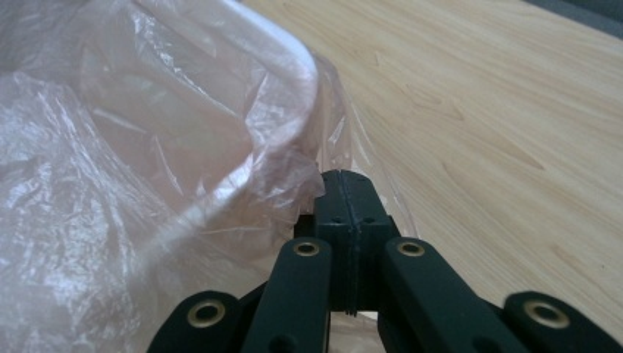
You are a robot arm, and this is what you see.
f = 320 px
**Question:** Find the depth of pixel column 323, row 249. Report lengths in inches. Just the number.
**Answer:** 2.9

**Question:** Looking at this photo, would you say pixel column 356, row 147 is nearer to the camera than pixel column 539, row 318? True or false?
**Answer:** False

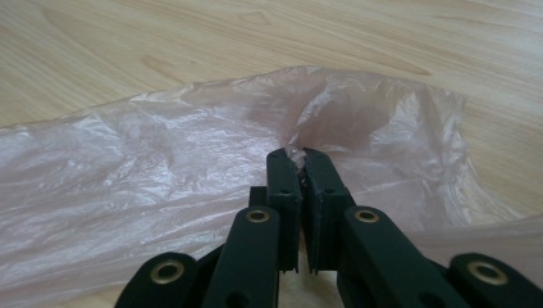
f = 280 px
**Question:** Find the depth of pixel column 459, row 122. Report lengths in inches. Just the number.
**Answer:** 4.8

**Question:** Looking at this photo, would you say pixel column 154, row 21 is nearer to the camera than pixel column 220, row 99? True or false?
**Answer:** False

